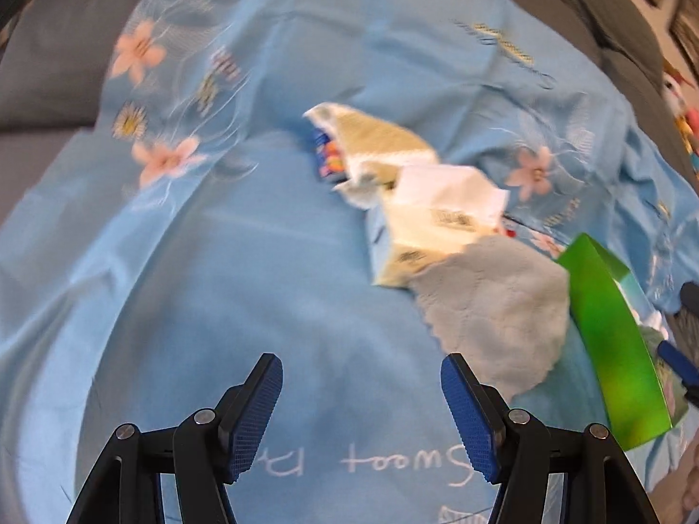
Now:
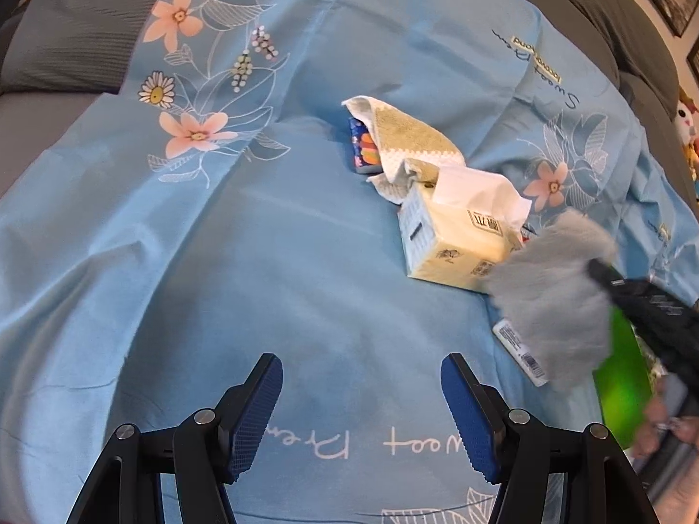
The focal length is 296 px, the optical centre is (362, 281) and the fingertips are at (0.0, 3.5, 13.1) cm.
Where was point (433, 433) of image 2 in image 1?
[399, 449]
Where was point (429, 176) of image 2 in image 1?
[388, 178]
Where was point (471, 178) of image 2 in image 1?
[434, 174]
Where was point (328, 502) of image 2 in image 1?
[285, 519]
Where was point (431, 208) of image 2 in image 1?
[390, 210]
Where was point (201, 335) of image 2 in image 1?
[163, 358]
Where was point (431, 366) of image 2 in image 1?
[397, 376]
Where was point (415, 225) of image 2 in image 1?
[377, 230]
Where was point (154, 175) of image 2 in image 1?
[128, 205]
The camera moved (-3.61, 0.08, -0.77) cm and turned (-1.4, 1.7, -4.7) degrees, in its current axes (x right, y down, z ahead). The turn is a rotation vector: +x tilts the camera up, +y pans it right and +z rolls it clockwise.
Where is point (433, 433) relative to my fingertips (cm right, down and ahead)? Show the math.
In image 1: (399, 449)
Lens distortion: too large to triangulate
Depth by eye ≈ 16.8 cm
Right of the camera ≈ 4.6 cm
Down from the camera ≈ 9.8 cm
Offset = (right, down, depth) − fingertips = (4.6, 9.8, 16.8) − (0.0, 3.5, 13.1) = (4.6, 6.3, 3.7) cm
Would the fingertips close on that exact spot? no
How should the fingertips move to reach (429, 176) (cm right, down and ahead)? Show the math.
In image 1: (388, 178)
Lens distortion: small
Corrected for the turn = (388, 178) rotated by (1.4, -1.7, 4.7) degrees = (388, 172)
Parallax in x = 388 − 429 = -41 px
Pixels from centre = 388 − 362 = 26 px
Depth = (focal length × move right − pixels from centre × move ahead) ÷ parallax = (296 × (-3.61) − 26 × (-0.77)) ÷ (-41) = (-1068.56 − (-20.02)) ÷ (-41) = -1048.54 ÷ (-41) = 25.6 cm
Right of the camera ≈ 6.1 cm
Down from the camera ≈ -9.6 cm
Offset = (right, down, depth) − fingertips = (6.1, -9.6, 25.6) − (0.0, 3.5, 13.1) = (6.1, -13.1, 12.5) cm
Would the fingertips close on that exact spot? no
